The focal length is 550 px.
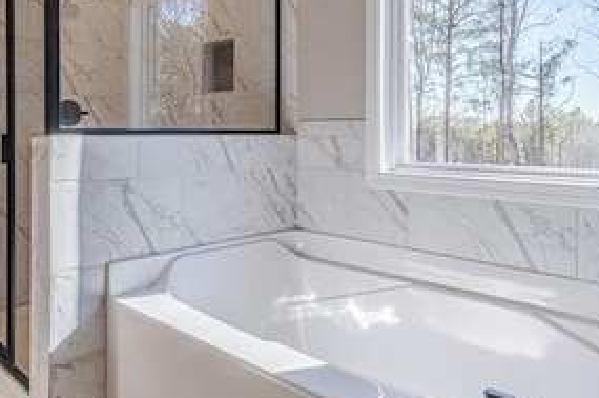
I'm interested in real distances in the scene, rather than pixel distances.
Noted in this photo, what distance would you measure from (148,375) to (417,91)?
156cm

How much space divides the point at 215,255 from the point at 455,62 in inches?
50.4

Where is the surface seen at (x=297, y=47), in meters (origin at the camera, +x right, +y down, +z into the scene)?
(-0.02, -0.77, 2.73)

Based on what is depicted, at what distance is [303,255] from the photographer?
268 cm

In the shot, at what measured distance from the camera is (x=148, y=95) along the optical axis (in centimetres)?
254

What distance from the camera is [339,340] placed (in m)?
2.45

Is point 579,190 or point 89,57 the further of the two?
point 89,57

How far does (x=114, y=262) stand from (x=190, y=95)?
1.05 metres

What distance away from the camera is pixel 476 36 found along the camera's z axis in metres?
2.23

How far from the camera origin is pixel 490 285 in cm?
215

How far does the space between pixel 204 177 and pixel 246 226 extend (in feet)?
1.10

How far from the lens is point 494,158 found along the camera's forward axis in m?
2.22

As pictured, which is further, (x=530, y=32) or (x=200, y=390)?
(x=530, y=32)

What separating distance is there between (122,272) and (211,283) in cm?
41

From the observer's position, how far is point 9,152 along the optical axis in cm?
241

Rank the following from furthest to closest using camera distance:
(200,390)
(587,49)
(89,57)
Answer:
(89,57) → (587,49) → (200,390)

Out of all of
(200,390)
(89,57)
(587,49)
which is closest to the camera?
(200,390)

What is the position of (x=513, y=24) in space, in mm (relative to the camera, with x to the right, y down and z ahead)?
(798, -670, 2119)

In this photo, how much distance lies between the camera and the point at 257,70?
287cm

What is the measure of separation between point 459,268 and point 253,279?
2.83 ft

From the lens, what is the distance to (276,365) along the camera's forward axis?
1489 mm

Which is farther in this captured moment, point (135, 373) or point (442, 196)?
point (442, 196)

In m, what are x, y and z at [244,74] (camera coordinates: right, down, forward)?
(-0.30, -0.67, 2.88)
